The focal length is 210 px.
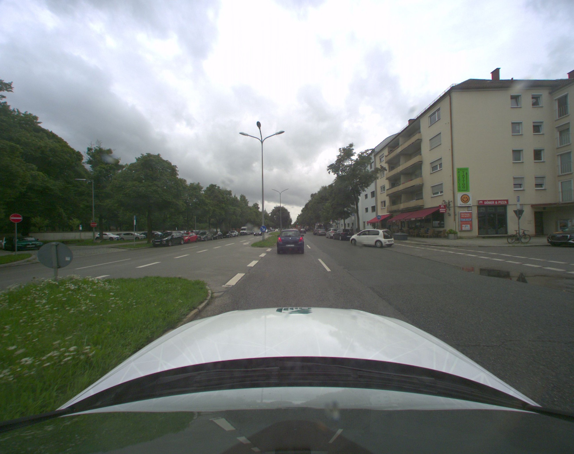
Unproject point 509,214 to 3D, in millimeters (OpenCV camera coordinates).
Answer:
(21670, -1055, 21291)

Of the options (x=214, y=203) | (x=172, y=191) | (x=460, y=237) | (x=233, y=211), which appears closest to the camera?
(x=460, y=237)

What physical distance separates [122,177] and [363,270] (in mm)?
27821

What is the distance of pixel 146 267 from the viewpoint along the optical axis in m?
9.12

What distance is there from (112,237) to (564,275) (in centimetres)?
6030

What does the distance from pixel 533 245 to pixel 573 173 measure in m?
12.3

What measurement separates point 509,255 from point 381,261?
21.8 ft

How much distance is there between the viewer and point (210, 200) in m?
44.5

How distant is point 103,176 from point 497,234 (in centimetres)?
5110

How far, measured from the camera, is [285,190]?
4950 cm

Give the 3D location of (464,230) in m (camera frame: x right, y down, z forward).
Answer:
(17.13, 0.43, 21.17)

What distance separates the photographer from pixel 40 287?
14.9 feet

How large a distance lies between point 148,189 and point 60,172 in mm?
21169

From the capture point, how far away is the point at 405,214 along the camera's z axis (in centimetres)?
2934

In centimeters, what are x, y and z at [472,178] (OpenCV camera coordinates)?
(1800, -461, 2131)

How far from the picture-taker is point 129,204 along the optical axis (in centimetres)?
2515

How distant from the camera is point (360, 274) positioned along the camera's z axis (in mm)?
6953

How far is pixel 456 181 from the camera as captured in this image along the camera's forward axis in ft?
70.0

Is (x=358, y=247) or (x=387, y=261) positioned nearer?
(x=387, y=261)

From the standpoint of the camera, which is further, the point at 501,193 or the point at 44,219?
the point at 44,219

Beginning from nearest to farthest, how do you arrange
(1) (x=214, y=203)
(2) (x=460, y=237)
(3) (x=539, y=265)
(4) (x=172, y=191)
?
1. (3) (x=539, y=265)
2. (2) (x=460, y=237)
3. (4) (x=172, y=191)
4. (1) (x=214, y=203)

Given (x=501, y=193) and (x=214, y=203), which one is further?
(x=214, y=203)

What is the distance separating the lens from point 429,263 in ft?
30.6
